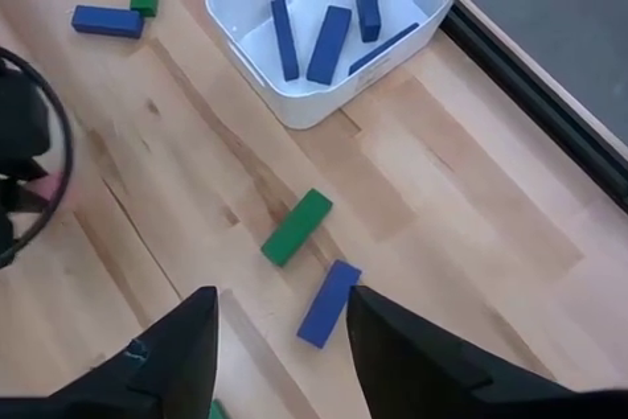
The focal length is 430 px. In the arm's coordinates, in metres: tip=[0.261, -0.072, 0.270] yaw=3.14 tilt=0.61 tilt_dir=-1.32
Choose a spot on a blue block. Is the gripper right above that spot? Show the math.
Blue block: pixel (329, 303)
Where the gripper would land: (317, 327)
Gap right in the image ≈ 0.011 m
Gap up in the image ≈ 0.020 m
Image right, in the arm's axes = (cos(yaw), sin(yaw)) = (cos(3.14), sin(3.14)) = (-1.000, 0.002)
Image up, in the arm's axes = (-sin(yaw), cos(yaw)) = (-0.002, -1.000)
Move = gap right · image right + gap up · image up = 0.011 · (-1.000, 0.002) + 0.020 · (-0.002, -1.000) = (-0.011, -0.020) m
Target = tip + move = (0.261, -0.072) + (-0.011, -0.020) = (0.250, -0.092) m
Length of the move = √((-0.011)² + (-0.020)²) = 0.023 m
Lined up (within 0.02 m)? 0.023 ≥ 0.02, so no
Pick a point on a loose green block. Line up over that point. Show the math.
Loose green block: pixel (296, 228)
Where the gripper would land: (317, 327)
Gap right in the image ≈ -0.015 m
Gap up in the image ≈ 0.087 m
Image right, in the arm's axes = (cos(yaw), sin(yaw)) = (cos(3.14), sin(3.14)) = (-1.000, 0.002)
Image up, in the arm's axes = (-sin(yaw), cos(yaw)) = (-0.002, -1.000)
Move = gap right · image right + gap up · image up = -0.015 · (-1.000, 0.002) + 0.087 · (-0.002, -1.000) = (0.015, -0.087) m
Target = tip + move = (0.261, -0.072) + (0.015, -0.087) = (0.276, -0.159) m
Length of the move = √(0.015² + (-0.087)²) = 0.088 m
Lined up already (within 0.02 m)? 0.088 ≥ 0.02, so no
